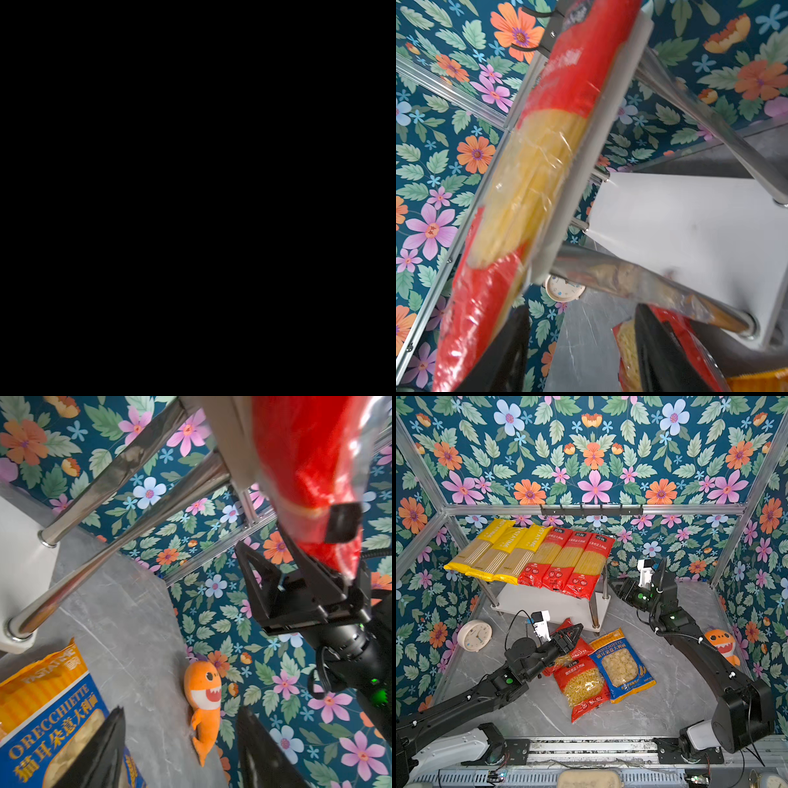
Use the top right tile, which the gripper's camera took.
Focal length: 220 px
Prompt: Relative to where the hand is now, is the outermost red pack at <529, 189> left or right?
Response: Left.

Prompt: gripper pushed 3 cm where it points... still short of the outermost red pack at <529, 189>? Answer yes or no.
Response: Yes.

